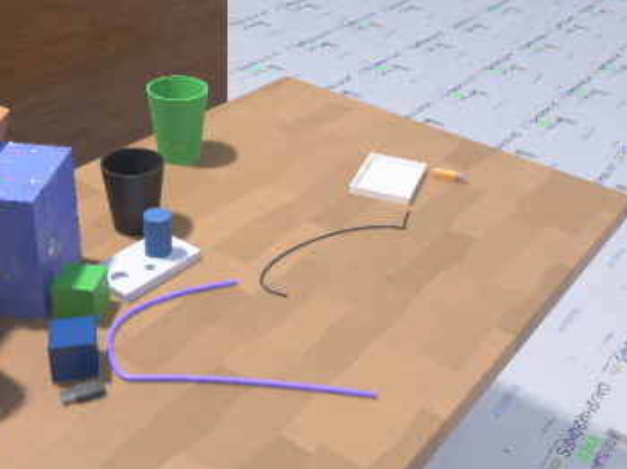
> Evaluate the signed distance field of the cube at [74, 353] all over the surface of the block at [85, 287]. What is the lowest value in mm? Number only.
38
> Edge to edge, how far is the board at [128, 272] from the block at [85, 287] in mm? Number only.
6
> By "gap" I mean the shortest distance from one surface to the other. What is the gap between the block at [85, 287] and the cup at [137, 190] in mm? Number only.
112
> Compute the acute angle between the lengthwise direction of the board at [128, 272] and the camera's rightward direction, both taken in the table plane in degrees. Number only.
53
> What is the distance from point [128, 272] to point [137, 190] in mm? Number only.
98
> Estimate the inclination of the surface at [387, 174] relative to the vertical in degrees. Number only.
90
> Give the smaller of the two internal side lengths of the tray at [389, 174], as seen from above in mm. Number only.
75
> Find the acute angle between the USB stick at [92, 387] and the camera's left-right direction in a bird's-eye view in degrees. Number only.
24
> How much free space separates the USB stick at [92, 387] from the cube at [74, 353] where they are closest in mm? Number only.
11
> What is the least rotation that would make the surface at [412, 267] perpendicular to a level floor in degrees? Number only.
90
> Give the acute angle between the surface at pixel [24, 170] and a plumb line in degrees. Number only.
90
